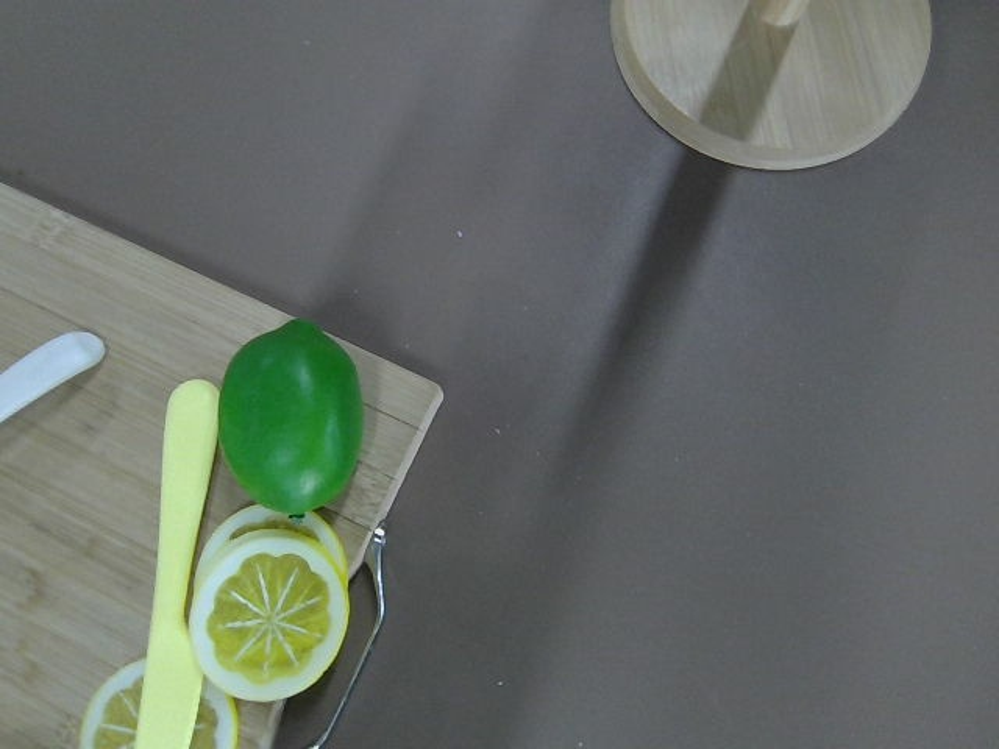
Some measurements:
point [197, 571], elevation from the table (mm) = 26
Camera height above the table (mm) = 312
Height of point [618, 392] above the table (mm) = 0
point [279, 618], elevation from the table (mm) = 33
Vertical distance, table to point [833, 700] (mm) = 0
